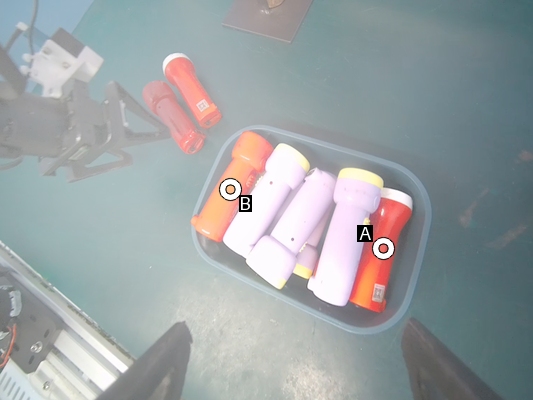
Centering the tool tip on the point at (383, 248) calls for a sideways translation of 9.8 centimeters to the right.
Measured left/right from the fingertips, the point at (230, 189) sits 6.6 centimeters to the left.
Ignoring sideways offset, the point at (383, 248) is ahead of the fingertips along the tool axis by 14.3 centimeters.
